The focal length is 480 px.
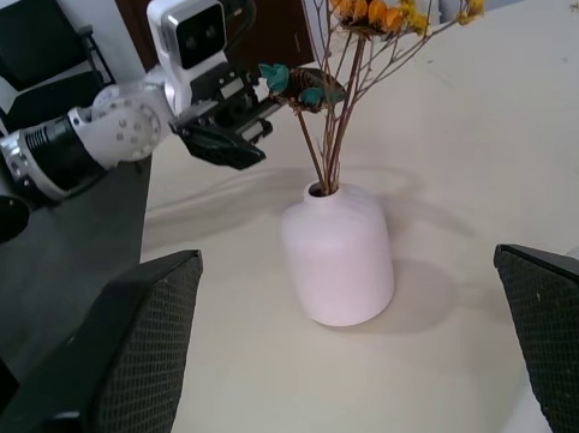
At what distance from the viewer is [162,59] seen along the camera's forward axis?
1.175ft

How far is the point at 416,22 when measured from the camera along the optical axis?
226 millimetres

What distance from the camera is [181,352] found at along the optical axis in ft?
0.29

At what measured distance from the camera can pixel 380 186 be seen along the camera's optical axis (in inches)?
18.58

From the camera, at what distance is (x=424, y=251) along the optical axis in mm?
391

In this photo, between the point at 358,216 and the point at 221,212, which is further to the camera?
the point at 221,212

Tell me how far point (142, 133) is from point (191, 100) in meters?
0.06

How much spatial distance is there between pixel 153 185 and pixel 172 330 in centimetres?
51.9

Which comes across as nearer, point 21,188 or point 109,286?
point 109,286

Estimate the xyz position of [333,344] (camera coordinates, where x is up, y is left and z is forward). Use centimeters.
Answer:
(-9.4, -3.2, 34.5)

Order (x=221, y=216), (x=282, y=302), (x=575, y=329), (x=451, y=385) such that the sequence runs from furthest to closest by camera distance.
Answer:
(x=221, y=216)
(x=282, y=302)
(x=451, y=385)
(x=575, y=329)

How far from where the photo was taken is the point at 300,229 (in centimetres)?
31.2

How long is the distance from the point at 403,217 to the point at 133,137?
24.3cm

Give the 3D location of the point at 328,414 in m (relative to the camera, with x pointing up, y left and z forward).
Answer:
(-0.128, -0.025, 0.304)

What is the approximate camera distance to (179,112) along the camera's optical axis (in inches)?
14.97

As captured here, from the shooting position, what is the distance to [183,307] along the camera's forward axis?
0.296 feet

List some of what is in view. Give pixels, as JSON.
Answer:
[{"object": "black chair", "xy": [21, 35]}]
